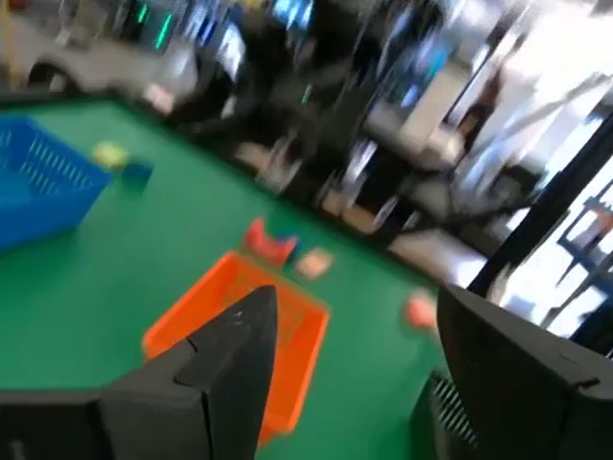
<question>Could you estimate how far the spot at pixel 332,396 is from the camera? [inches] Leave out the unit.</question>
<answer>15.2</answer>
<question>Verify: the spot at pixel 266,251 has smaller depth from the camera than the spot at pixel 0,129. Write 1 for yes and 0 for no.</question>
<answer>0</answer>
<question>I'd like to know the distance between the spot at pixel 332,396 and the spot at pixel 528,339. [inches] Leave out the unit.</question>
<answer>13.6</answer>
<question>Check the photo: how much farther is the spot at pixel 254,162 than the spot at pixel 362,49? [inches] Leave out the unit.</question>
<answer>12.5</answer>
